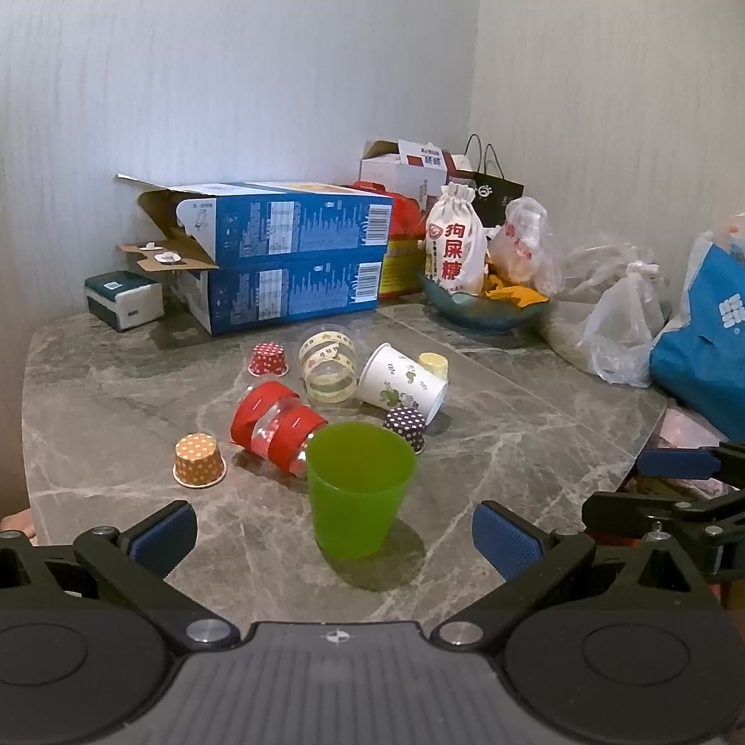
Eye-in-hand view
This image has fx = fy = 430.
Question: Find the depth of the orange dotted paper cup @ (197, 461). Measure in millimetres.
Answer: 343 mm

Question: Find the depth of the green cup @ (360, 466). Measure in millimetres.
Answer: 307 mm

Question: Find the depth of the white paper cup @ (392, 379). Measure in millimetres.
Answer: 434 mm

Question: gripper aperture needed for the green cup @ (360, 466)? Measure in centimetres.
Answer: 6 cm

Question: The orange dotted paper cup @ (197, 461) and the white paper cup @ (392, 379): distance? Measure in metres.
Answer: 0.21 m

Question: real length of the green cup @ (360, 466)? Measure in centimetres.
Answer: 10 cm

